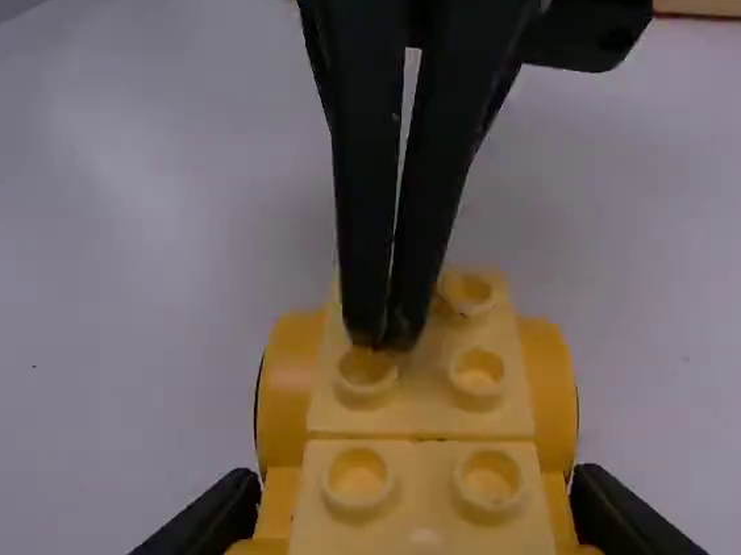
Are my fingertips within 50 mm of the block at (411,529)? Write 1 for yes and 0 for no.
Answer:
1
